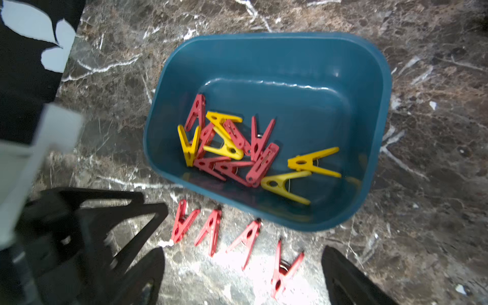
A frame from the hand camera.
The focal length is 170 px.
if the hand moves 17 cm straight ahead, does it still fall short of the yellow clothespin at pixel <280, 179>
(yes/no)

no

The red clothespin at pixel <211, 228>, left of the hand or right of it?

left

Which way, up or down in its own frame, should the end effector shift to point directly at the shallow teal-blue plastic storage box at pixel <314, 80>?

up

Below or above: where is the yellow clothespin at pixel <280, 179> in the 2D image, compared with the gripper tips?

above

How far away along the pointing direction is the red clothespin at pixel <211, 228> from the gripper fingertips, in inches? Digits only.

4.0

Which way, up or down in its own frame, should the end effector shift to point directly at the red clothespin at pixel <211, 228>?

down

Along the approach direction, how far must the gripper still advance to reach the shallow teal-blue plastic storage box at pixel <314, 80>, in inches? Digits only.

6.4

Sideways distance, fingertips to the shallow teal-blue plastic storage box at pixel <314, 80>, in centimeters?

right 8.7

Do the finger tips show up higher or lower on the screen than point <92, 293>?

higher

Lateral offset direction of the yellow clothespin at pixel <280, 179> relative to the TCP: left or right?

right

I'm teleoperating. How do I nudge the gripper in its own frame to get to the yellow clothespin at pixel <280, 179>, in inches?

right 1.7 / down 0.9 / forward 4.1

